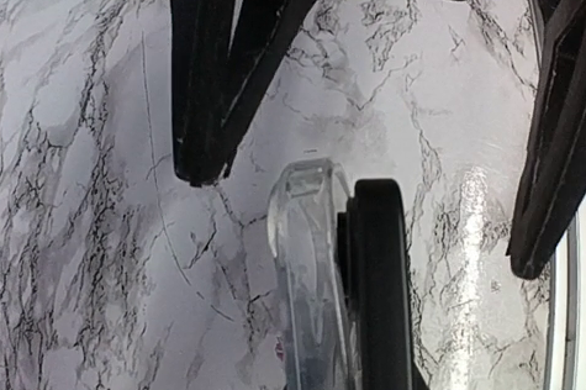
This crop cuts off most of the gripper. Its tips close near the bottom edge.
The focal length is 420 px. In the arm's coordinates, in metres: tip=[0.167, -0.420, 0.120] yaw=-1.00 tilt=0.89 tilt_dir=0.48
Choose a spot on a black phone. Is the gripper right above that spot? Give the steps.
Black phone: at (381, 325)
Where the gripper would land: (355, 376)
Gap right in the picture ≈ 0.000 m
Gap up in the picture ≈ 0.011 m
Picture right, in the arm's axes = (cos(yaw), sin(yaw)) = (cos(-1.00), sin(-1.00)) = (0.540, -0.841)
Picture up, in the arm's axes = (-sin(yaw), cos(yaw)) = (0.841, 0.540)
Move = gap right · picture right + gap up · picture up = 0.000 · (0.540, -0.841) + 0.011 · (0.841, 0.540) = (0.009, 0.006) m
Goal = tip + move = (0.167, -0.420) + (0.009, 0.006) = (0.176, -0.414) m
Distance to move = √(0.009² + 0.006²) = 0.011 m
Lined up (within 0.02 m)? 0.011 < 0.02, so yes
